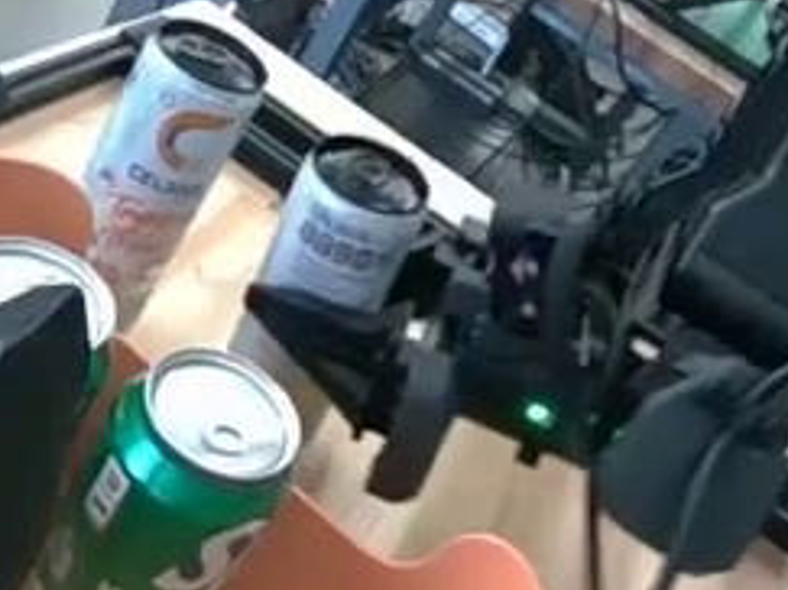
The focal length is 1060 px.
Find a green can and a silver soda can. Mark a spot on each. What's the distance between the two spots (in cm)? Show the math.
Green can: pixel (183, 481), depth ≈ 32.0 cm
Silver soda can: pixel (192, 95), depth ≈ 45.5 cm
Difference in the image plane ≈ 12.7 cm
Depth difference = 45.5 − 32.0 = 13.5 cm
Total distance = √(difference in the image plane² + depth difference²) = √(12.7² + 13.5²) = 18.5 cm
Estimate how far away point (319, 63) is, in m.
1.864
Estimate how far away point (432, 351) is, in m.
0.407
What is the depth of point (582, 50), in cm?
172.2
